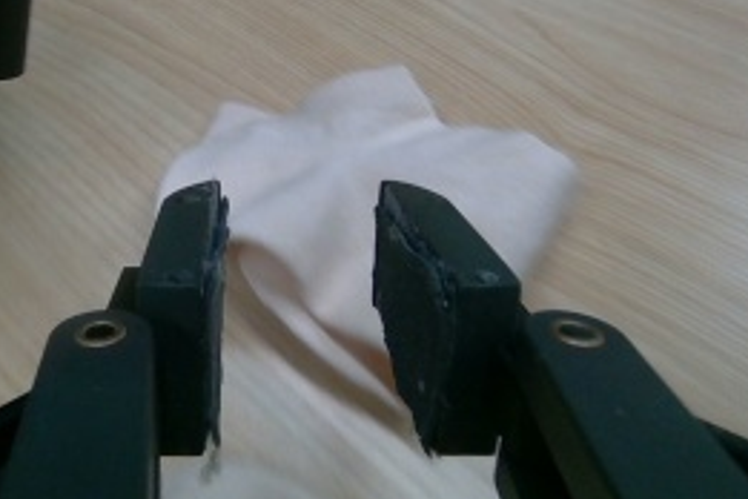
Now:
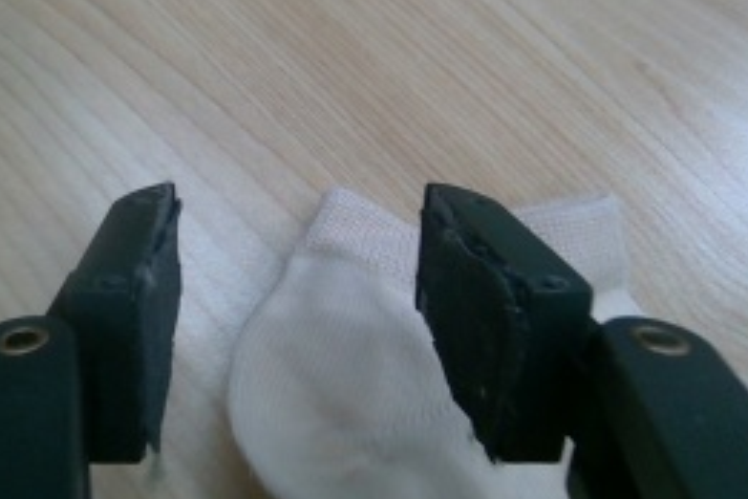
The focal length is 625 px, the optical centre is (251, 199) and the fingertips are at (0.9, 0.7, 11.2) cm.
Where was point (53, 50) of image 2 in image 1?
[111, 63]
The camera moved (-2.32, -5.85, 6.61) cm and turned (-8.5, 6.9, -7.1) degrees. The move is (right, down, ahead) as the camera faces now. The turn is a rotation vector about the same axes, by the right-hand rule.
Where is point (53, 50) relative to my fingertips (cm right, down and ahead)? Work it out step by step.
Match in image 1: (111, 63)
Lens distortion: small
Corrected for the turn = (111, 63) rotated by (8.5, -6.9, 7.1) degrees = (46, -68)
Shift in y = -68 - 50 = -118 px
Pixels from centre = -68 - 199 = -267 px
Depth = (focal length × move down - pixels from centre × move ahead) / shift = (625 × (-5.85) - (-267) × 6.61) / (-118) = (-3656.25 - (-1764.87)) / (-118) = -1891.38 / (-118) = 16.0 cm
Right of the camera = (x - centre x) × depth / focal length = (53 - 251) × 16.0 / 625 = -5.1 cm
Down from the camera = (y - centre y) × depth / focal length = (50 - 199) × 16.0 / 625 = -3.8 cm
From the fingertips = (right, down, depth) - fingertips = (-5.1, -3.8, 16.0) - (0.9, 0.7, 11.2) = (-6.0, -4.5, 4.8) cm
Would closing now pinch that exact spot? no
